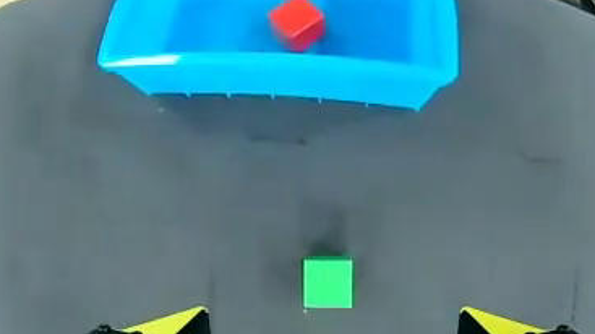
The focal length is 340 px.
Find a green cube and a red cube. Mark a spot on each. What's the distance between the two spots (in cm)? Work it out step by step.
Green cube: pixel (326, 282), depth ~ 20.0 cm
Red cube: pixel (299, 20), depth ~ 21.2 cm
Offset across the image ~ 17.3 cm
Depth offset = 21.2 - 20.0 = 1.2 cm
Straight-line distance = sqrt(offset across the image**2 + depth offset**2) = sqrt(17.3**2 + 1.2**2) = 17.3 cm
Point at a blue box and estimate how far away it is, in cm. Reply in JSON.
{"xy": [279, 78], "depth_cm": 20.1}
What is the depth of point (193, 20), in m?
0.24
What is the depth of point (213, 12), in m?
0.24
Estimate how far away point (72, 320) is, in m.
0.21
